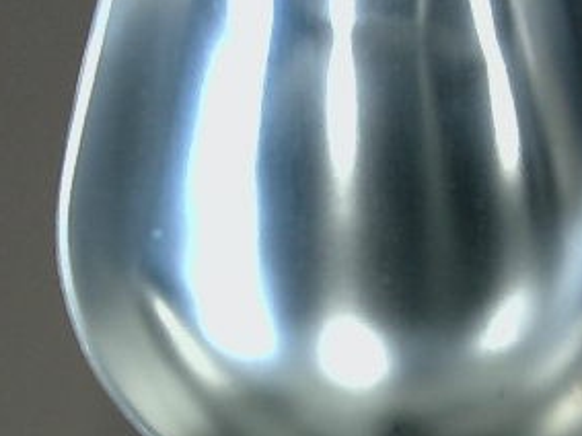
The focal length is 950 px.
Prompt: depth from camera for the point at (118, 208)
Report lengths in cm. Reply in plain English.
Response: Along the camera's viewing axis, the point at (118, 208) is 14.5 centimeters out.

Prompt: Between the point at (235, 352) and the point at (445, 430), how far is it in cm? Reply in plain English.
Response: The actual distance between the point at (445, 430) and the point at (235, 352) is close to 3.2 centimeters.

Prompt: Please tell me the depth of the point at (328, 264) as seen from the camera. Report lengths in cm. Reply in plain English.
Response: The camera sees the point at (328, 264) at a depth of 14.1 centimeters.

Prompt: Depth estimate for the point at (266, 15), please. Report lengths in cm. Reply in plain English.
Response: The camera sees the point at (266, 15) at a depth of 16.0 centimeters.

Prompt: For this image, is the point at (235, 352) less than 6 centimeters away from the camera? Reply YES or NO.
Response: NO.

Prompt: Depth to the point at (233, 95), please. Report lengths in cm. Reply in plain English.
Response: Judging by eye, the point at (233, 95) is 15.4 centimeters from the camera.

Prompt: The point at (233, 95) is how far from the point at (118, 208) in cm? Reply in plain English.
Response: The Euclidean distance from the point at (118, 208) to the point at (233, 95) measures 2.6 centimeters.

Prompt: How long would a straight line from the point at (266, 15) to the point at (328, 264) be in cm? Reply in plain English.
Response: Going straight from the point at (266, 15) to the point at (328, 264) covers 4.5 centimeters.

